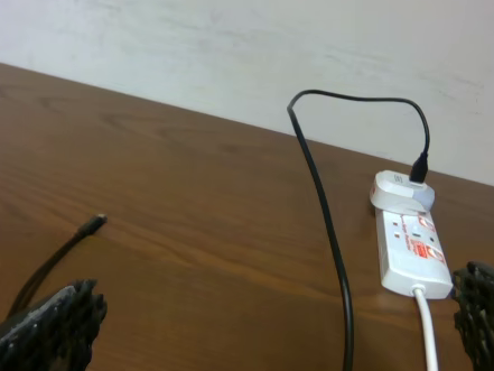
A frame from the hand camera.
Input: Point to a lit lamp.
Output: Not visible.
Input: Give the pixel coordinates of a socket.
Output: (410, 239)
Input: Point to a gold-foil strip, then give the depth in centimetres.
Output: Not in view.
